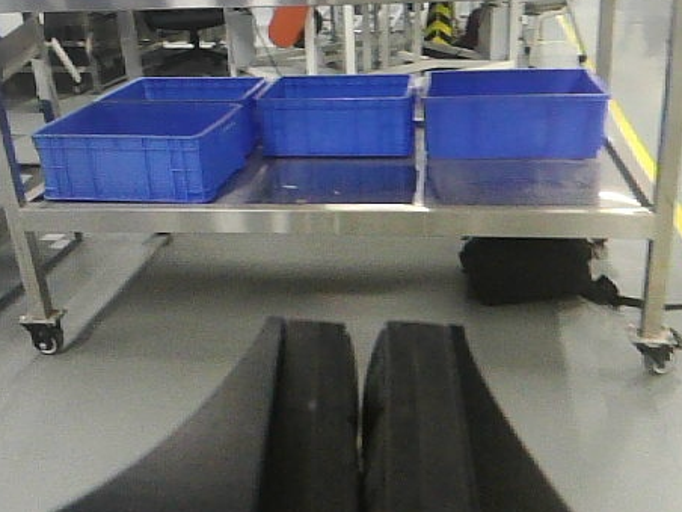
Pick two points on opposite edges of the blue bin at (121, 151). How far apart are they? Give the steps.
Physical size ≈ 47.4 cm
Endpoints: (38, 151), (243, 151)
Apparent size = 243 − 38 = 205 px
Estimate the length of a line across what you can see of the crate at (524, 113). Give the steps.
Physical size ≈ 43.3 cm
Endpoints: (426, 113), (605, 113)
Apparent size = 605 − 426 = 179 px
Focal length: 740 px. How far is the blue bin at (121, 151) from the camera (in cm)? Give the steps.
Depth = focal length × physical size ÷ apparent size = 740 × 47.4 ÷ 205 = 171.1 cm
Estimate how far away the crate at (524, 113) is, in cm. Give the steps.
Depth = focal length × physical size ÷ apparent size = 740 × 43.3 ÷ 179 = 179.0 cm
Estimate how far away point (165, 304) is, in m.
1.989
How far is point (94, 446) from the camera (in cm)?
148.9
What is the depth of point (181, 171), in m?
1.665
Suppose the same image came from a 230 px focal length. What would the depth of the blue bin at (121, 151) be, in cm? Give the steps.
Depth = focal length × physical size ÷ apparent size = 230 × 47.4 ÷ 205 = 53.2 cm
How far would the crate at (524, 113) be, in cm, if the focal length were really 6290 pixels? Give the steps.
Depth = focal length × physical size ÷ apparent size = 6290 × 43.3 ÷ 179 = 1521.5 cm
